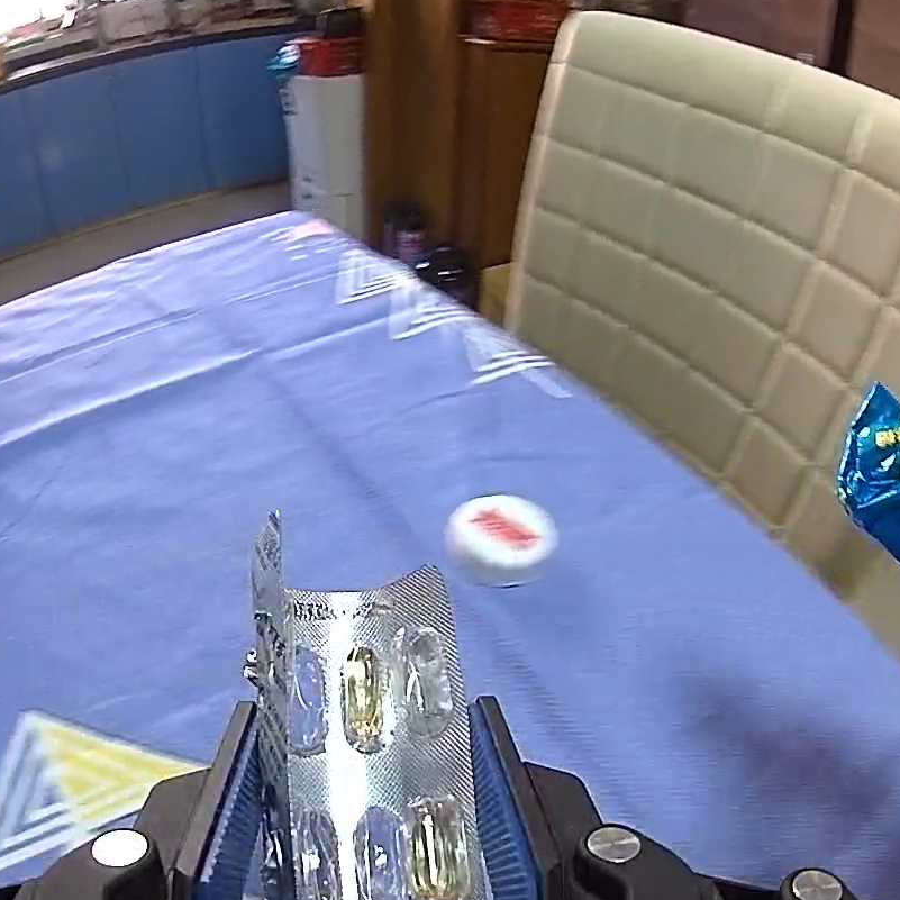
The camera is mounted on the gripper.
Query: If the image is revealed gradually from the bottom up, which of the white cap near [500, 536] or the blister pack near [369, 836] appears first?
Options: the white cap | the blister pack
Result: the blister pack
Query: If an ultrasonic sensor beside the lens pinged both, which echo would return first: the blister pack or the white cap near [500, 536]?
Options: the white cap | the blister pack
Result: the blister pack
